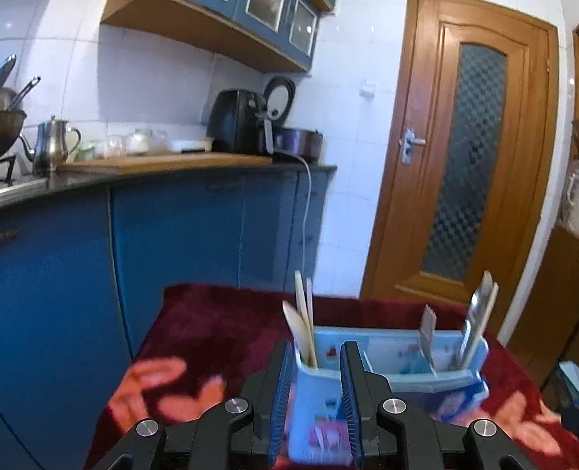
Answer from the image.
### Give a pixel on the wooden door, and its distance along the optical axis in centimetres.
x=464, y=159, 124.7 cm

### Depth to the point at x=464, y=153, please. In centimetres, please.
124.0 cm

